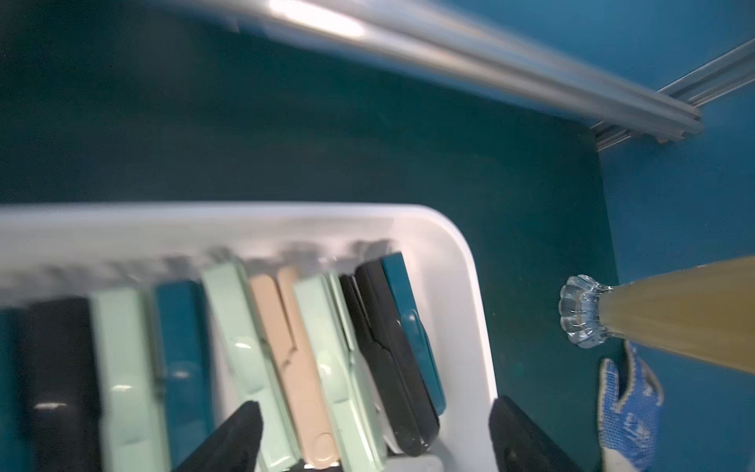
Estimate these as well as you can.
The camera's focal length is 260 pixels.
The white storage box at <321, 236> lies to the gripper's left.
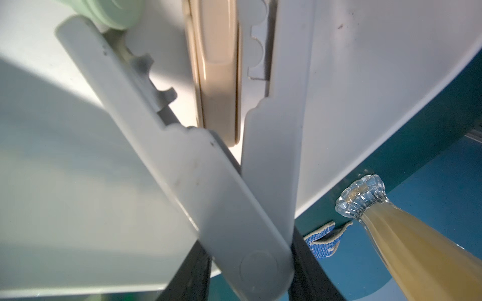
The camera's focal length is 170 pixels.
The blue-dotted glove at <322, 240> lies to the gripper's right.
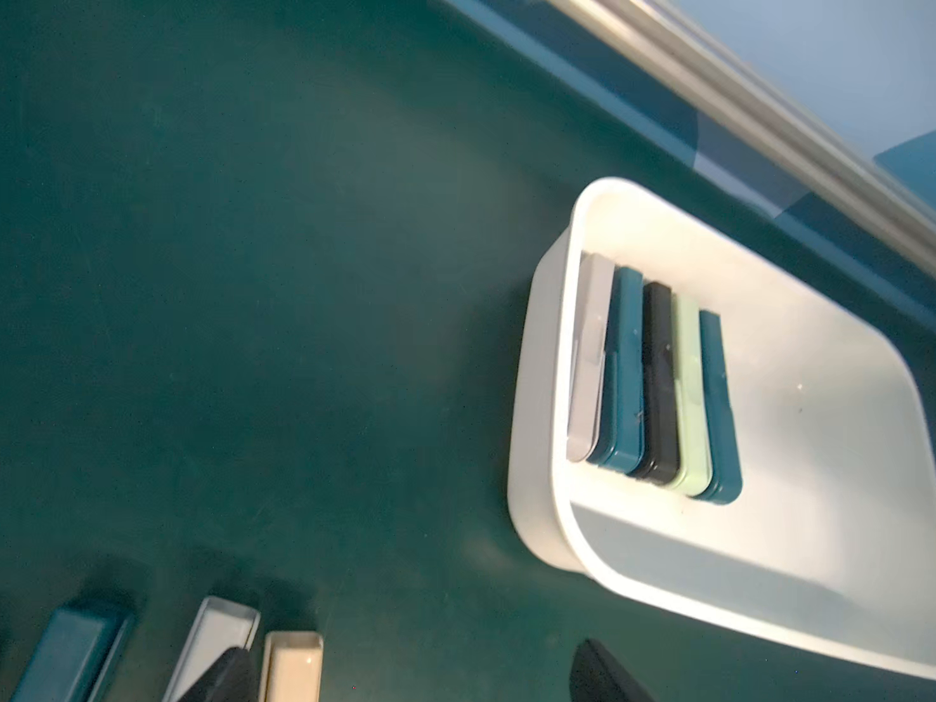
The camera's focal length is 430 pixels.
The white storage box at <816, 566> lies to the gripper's right.
